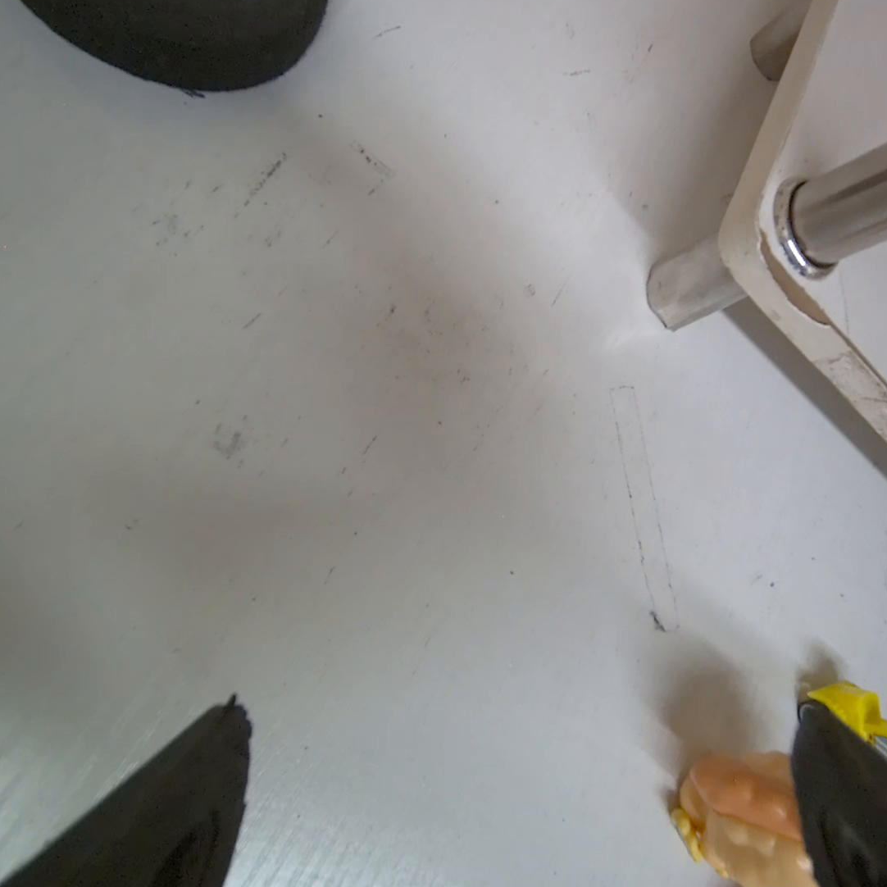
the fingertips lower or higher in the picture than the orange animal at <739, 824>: higher
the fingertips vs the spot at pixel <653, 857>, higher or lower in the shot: higher
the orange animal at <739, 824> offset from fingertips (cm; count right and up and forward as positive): +6.7, -9.0, +3.6
